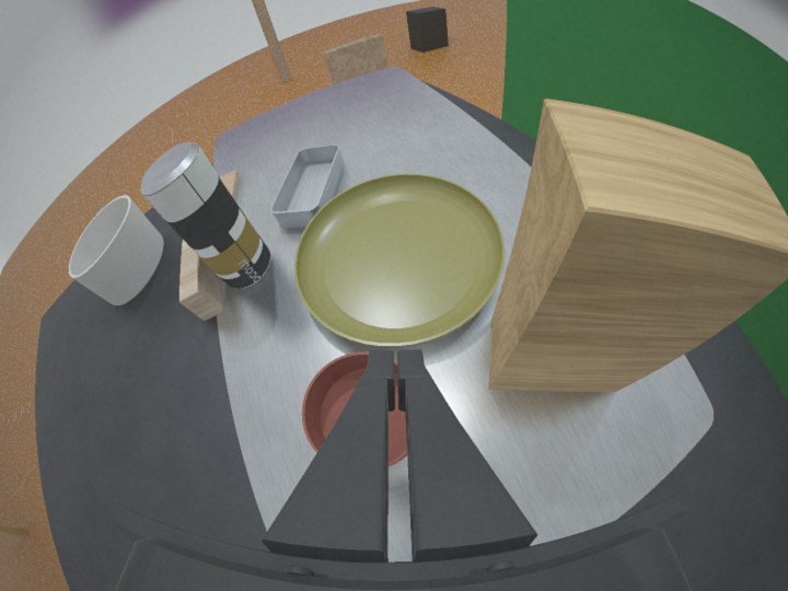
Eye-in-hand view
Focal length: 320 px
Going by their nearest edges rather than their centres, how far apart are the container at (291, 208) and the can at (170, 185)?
26 mm

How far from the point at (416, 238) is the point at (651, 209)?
219 mm

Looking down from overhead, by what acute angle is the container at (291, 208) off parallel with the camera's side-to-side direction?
84°

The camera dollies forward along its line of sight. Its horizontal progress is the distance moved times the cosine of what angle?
60°

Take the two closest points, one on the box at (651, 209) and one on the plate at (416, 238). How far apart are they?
7 mm

